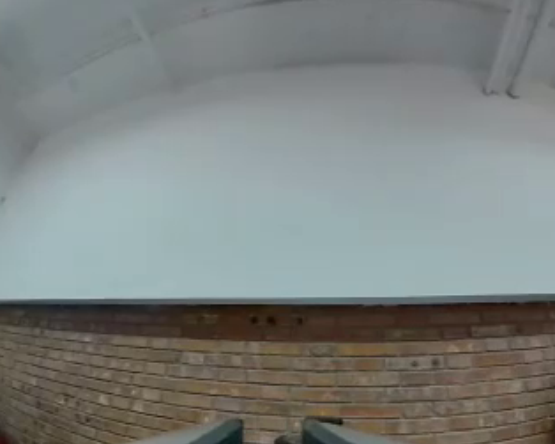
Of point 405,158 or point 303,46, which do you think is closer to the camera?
point 405,158

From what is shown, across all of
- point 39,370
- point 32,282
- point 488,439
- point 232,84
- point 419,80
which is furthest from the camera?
point 232,84

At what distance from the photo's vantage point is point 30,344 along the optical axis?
1170 millimetres

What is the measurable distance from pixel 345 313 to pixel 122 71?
2.211 metres

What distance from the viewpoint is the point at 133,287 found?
41.75 inches

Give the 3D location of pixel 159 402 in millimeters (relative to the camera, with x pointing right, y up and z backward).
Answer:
(-501, -721, -884)

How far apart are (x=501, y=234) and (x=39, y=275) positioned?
231.3 centimetres

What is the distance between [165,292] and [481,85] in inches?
85.82

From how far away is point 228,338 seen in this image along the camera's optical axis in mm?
1003

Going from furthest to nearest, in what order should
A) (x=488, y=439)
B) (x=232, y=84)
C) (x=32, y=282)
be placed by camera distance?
(x=232, y=84) → (x=32, y=282) → (x=488, y=439)

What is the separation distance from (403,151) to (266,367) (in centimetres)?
113.1

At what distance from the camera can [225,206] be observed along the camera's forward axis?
1.193m

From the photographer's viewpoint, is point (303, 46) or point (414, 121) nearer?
point (414, 121)

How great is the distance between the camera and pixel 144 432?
81.5 centimetres

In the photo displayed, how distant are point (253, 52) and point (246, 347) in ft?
5.968

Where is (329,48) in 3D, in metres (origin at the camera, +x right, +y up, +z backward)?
(0.333, 1.159, -1.714)

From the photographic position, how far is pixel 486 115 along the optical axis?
4.314 ft

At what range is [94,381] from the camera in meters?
0.981

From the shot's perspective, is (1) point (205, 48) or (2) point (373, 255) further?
(1) point (205, 48)

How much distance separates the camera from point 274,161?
4.226 ft

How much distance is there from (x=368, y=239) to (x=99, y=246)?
1.267 meters

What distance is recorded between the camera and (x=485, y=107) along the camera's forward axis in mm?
1362

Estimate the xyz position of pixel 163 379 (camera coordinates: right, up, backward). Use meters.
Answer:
(-0.492, -0.640, -0.942)
